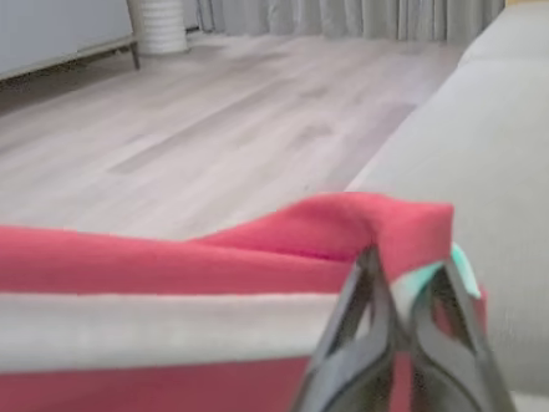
**When you look at this photo, can you tell me which of the two, the surface at (x=259, y=34) or the surface at (x=285, y=293), is positioned farther away from the camera that took it?
Options: the surface at (x=285, y=293) | the surface at (x=259, y=34)**
the surface at (x=259, y=34)

**Please tell me the depth of the surface at (x=507, y=332) as seen from the camera.
Options: 0.28 meters | 0.50 meters**
0.50 meters

**How far is the surface at (x=220, y=44) away from the surface at (x=34, y=198)?
Options: 2.17 meters | 4.83 meters | 3.24 meters**
2.17 meters

**From this vantage point, how far off is the surface at (x=34, y=198)?
Options: 1.23 meters | 1.77 meters**
1.77 meters

**If I drew a straight line from the surface at (x=35, y=182) to the surface at (x=1, y=319), how long would it be?
Options: 1.20 meters | 0.76 meters | 0.49 meters | 1.87 meters**
1.87 meters

**Depth-wise, which is further back, the surface at (x=35, y=182) or the surface at (x=220, y=44)?
Options: the surface at (x=220, y=44) | the surface at (x=35, y=182)**
the surface at (x=220, y=44)

